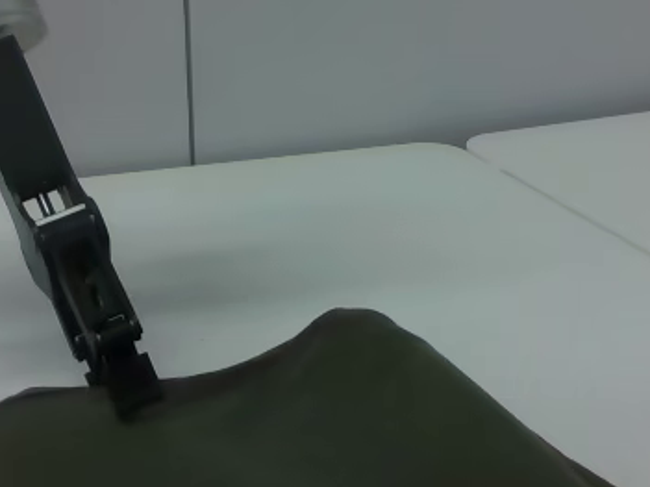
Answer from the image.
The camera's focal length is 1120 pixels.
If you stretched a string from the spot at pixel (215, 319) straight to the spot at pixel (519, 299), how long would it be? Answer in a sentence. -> The estimated distance from the spot at pixel (519, 299) to the spot at pixel (215, 319) is 6.3 in.
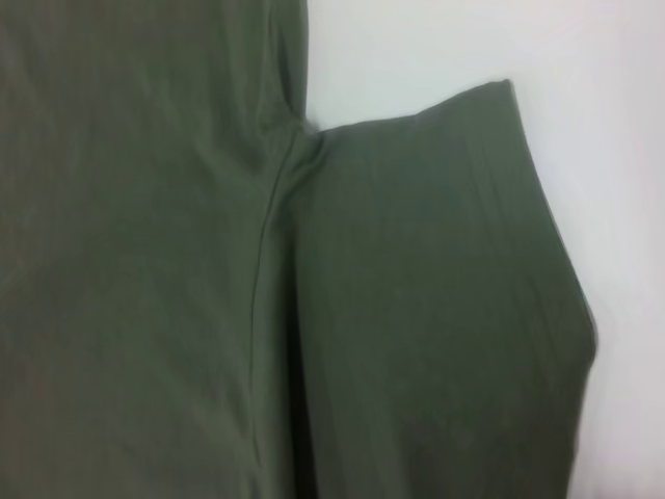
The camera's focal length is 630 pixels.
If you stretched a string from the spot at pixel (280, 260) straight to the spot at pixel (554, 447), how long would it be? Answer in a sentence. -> The estimated distance from the spot at pixel (554, 447) to the spot at pixel (280, 260) is 4.7 in.
